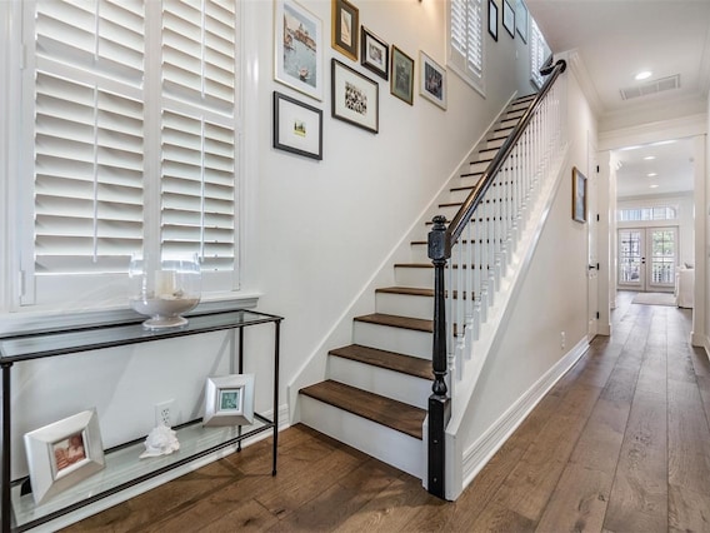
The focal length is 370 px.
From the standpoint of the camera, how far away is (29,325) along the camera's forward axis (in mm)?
1324

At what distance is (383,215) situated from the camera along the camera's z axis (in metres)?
2.82

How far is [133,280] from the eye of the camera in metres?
1.52

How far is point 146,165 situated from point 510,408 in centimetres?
230

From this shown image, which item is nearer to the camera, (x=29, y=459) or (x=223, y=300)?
(x=29, y=459)

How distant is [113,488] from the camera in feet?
4.33

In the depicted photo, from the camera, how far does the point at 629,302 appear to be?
8211 millimetres

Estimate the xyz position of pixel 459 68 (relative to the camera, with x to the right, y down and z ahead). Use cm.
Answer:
(105, -199, 373)

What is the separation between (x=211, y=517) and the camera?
1.47 m

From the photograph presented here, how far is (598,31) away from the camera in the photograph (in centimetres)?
321

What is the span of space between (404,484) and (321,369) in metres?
0.88

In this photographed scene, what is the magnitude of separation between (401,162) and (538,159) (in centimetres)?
106

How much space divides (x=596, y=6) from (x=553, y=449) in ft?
10.8

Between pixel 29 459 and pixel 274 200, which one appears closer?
pixel 29 459

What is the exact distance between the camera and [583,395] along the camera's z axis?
2729mm

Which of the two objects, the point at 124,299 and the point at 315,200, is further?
the point at 315,200

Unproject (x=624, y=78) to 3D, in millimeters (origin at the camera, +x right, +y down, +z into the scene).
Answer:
(2887, -2016, 3968)

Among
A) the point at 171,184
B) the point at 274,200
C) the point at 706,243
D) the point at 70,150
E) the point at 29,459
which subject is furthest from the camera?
the point at 706,243

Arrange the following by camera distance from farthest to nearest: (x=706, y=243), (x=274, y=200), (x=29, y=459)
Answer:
(x=706, y=243) > (x=274, y=200) > (x=29, y=459)

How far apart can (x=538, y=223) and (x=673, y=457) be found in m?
1.50

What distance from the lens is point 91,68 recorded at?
1470mm

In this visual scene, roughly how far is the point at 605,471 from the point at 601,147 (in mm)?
4561

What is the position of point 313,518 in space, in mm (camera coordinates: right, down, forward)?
(-163, 983, 1459)
